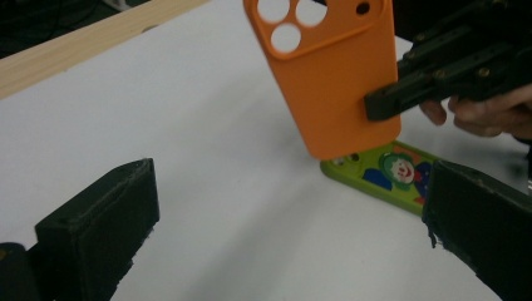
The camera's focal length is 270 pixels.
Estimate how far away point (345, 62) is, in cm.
16.4
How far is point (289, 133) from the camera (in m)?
0.292
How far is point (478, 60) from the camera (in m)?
0.163
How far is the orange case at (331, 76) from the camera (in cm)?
17.3
